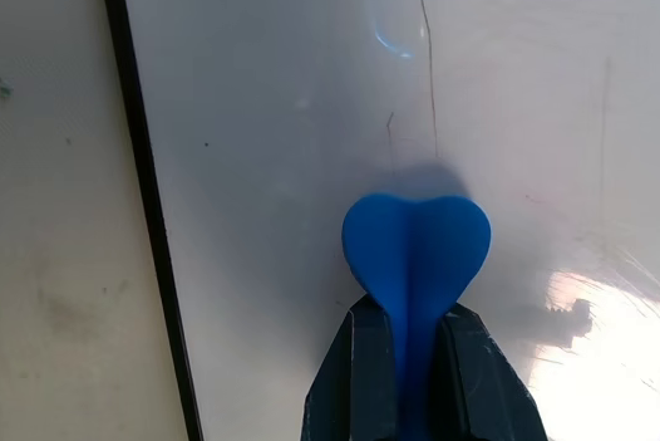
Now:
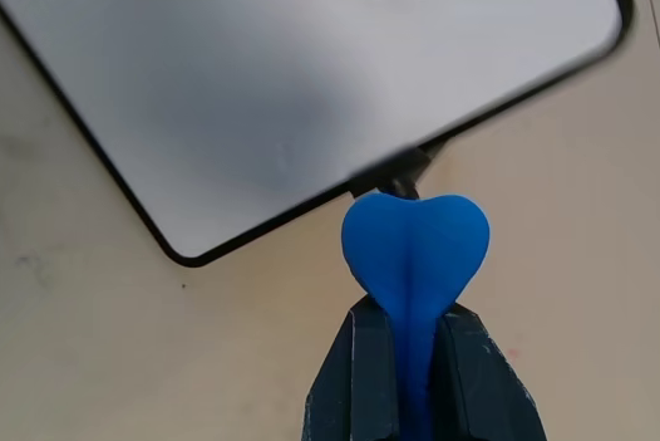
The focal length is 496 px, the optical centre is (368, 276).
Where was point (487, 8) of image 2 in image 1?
out of view
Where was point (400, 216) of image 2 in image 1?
moved
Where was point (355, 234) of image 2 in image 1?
moved
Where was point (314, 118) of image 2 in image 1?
hidden
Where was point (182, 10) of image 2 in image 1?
hidden
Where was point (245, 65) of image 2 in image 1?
hidden
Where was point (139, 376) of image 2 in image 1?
out of view
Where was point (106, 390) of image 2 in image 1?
out of view
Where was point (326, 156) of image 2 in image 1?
out of view
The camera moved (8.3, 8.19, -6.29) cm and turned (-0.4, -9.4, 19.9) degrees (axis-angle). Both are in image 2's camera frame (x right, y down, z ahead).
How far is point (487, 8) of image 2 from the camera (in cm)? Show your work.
In image 1: out of view, so can't triangulate
Estimated depth ≈ 16.8 cm
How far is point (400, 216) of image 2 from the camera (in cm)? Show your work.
In image 1: it moved, so can't triangulate
Estimated depth ≈ 10.7 cm
